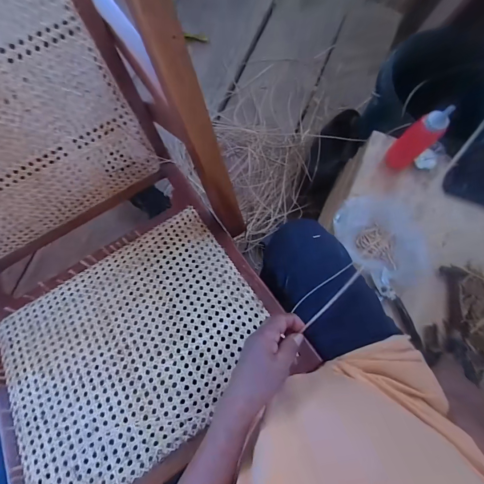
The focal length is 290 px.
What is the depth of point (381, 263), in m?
0.583
